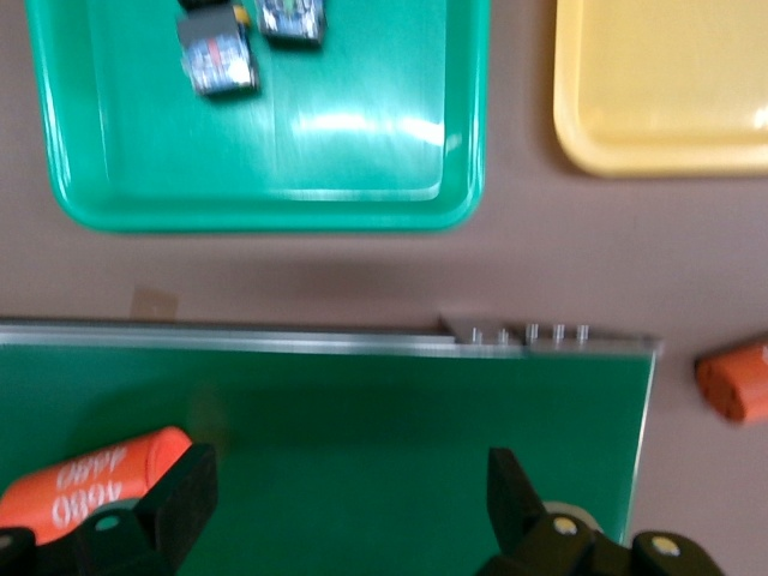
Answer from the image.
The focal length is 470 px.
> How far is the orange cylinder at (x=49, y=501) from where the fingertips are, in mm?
152 millimetres from the fingertips.
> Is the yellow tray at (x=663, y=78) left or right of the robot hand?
I'm going with right.
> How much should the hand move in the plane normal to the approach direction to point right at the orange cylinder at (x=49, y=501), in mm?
Move 141 millimetres left and 40 millimetres down.
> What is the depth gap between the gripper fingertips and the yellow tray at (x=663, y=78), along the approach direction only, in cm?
Estimated 14 centimetres.
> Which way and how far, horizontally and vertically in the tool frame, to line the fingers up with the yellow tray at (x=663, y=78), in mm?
Move 185 millimetres right and 176 millimetres up.
